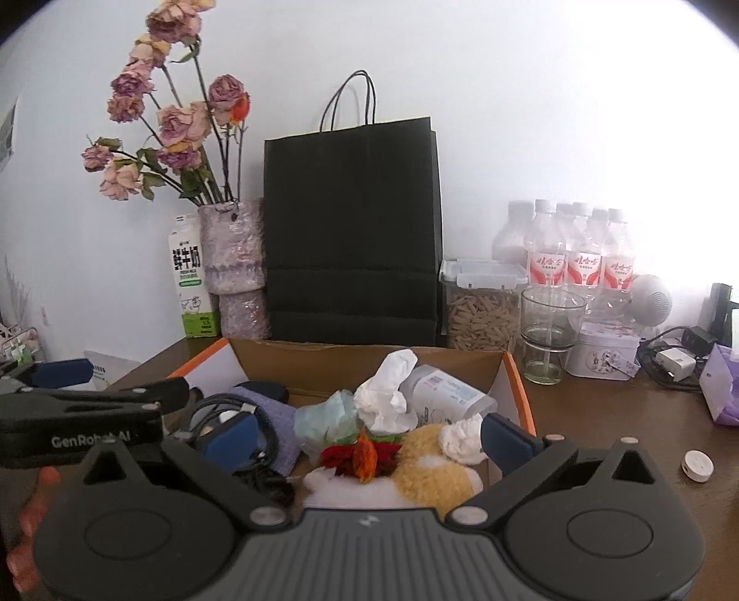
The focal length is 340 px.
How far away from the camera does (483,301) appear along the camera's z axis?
0.430m

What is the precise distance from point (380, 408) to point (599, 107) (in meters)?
0.554

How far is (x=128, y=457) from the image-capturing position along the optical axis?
0.065 m

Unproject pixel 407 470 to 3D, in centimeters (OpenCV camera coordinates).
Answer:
(2.4, 9.0, 21.4)

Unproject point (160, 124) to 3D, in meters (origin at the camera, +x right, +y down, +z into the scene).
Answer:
(-0.285, -0.284, 0.336)

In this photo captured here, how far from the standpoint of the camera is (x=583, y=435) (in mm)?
298

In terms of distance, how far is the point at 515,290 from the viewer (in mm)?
417

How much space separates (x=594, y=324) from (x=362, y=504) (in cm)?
40.3

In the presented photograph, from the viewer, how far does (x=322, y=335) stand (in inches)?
20.05

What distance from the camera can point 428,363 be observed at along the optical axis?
35.1 centimetres

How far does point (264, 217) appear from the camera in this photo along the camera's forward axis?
0.472 meters

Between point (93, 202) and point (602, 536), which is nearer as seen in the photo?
point (602, 536)

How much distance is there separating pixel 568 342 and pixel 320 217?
0.368 meters

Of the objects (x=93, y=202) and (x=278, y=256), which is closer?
(x=278, y=256)

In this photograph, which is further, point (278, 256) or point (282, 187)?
point (278, 256)

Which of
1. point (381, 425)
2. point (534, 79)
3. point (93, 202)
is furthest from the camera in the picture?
point (93, 202)

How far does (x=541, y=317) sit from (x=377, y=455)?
28.0cm

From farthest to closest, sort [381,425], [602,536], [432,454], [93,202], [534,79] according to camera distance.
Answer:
[93,202]
[534,79]
[381,425]
[432,454]
[602,536]

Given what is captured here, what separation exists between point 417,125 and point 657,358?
480mm

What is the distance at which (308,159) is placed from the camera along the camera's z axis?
433 mm

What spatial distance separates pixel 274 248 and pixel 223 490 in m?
0.468

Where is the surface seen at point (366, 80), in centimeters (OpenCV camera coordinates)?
(-0.5, -39.6, 43.1)

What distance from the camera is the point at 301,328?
20.29 inches
